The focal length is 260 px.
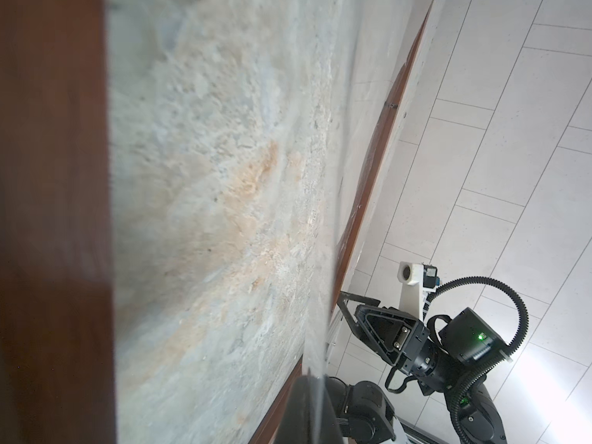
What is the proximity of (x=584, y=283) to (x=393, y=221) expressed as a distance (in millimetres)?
410

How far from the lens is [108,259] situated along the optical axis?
61 mm

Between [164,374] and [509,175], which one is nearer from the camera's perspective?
[164,374]

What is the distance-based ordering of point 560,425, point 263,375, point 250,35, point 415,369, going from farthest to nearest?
1. point 560,425
2. point 415,369
3. point 263,375
4. point 250,35

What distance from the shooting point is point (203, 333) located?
0.107 meters

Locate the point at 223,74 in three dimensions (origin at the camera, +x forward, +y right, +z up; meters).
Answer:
(0.075, -0.020, 0.038)

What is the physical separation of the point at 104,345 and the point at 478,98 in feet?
2.409

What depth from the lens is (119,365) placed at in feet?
0.239

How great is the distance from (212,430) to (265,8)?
0.192 metres

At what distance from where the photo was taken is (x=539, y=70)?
1.729 ft

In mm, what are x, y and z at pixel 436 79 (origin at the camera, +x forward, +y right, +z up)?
(602, 321, 301)

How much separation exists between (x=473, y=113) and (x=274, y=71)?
655 millimetres

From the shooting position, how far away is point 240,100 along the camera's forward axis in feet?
0.277

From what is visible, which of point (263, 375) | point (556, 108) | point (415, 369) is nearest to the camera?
point (263, 375)

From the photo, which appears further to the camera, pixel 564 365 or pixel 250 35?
pixel 564 365

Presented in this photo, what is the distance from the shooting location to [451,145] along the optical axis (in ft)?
1.994

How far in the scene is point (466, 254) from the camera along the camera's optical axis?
621 mm

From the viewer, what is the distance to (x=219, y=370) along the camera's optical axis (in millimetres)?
132

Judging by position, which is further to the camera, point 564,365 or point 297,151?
point 564,365

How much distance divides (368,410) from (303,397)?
410mm

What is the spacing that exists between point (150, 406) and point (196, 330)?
0.027 metres

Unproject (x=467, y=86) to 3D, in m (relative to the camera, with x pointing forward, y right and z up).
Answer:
(0.580, 0.380, 0.277)

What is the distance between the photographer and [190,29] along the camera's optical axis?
6.3 cm
